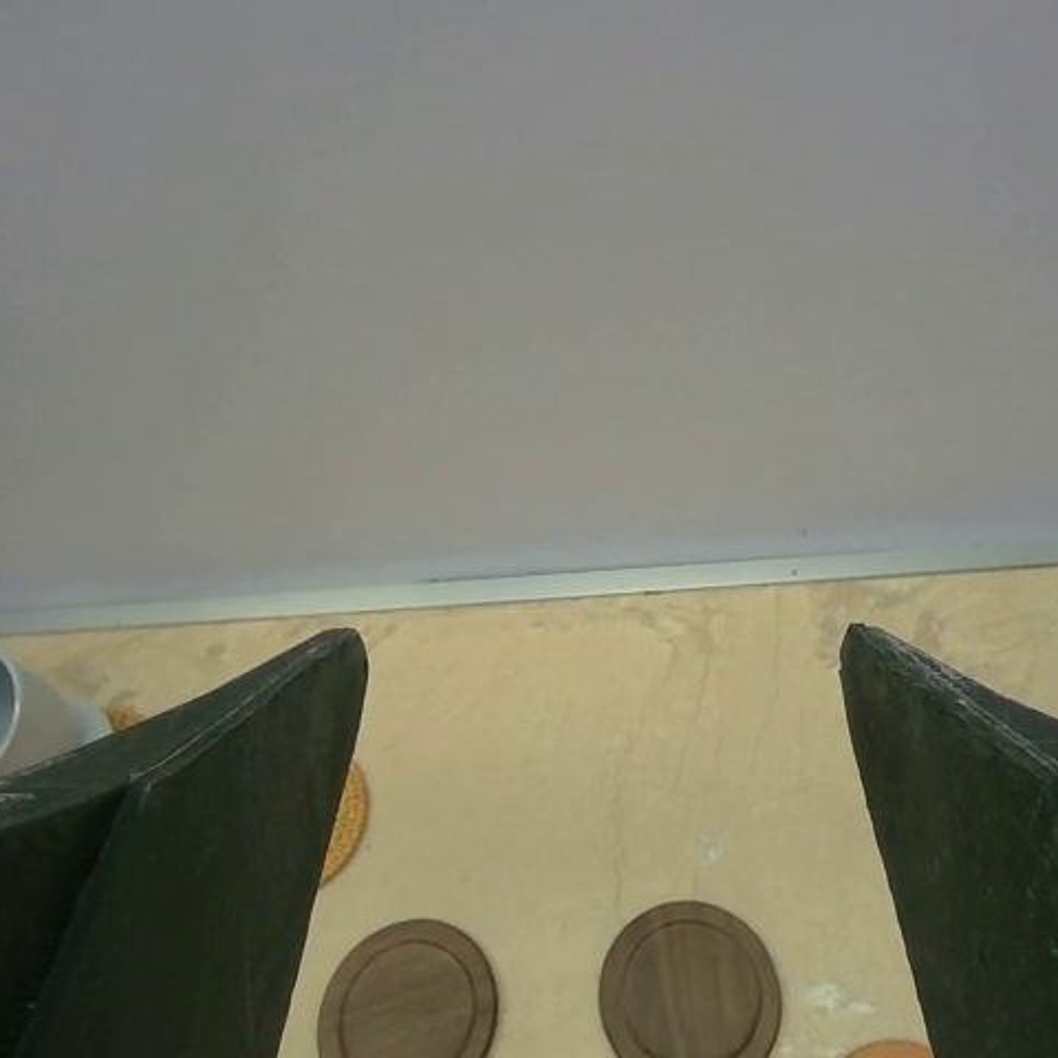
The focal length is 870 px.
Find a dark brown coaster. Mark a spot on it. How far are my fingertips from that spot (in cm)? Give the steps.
Where the fingertips would meet: pixel (598, 646), depth: about 14.9 cm
Dark brown coaster: pixel (688, 986), depth: about 43.0 cm
Ahead = object depth - fingertip depth = 43.0 - 14.9 = 28.1 cm
Right of the fingertips: about 4.3 cm
Down from the fingertips: about 20.4 cm
Distance = sqrt(ahead^2 + right^2 + down^2) = sqrt(28.1^2 + 4.3^2 + 20.4^2) = 35.0 cm
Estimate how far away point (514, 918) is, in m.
0.463
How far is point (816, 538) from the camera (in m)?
0.618
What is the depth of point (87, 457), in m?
0.534
